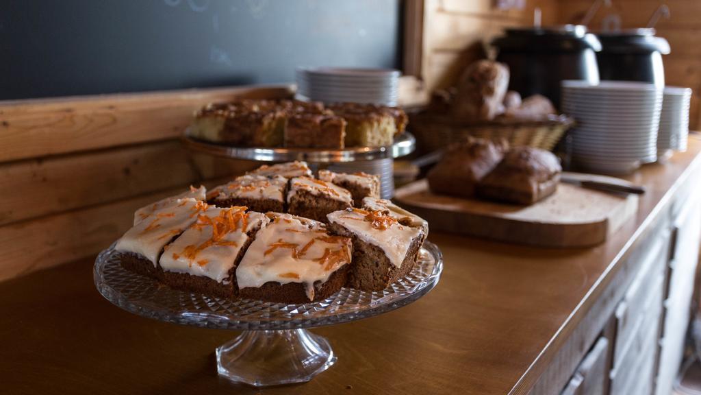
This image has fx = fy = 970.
Q1. How far off is pixel 41,146 from the wicker basket seen at 491,130? [cm]
A1. 94 cm

Q2. which one is more distant the bread knife or pixel 14,74
A2. the bread knife

Q3. what depth is the wicker basket at
[cm]
A3. 199 cm

Q4. In this image, which is closer: pixel 413,46 or pixel 285,138?
A4. pixel 285,138

Q5. Give me the depth of pixel 41,146. [cm]
A5. 141 cm

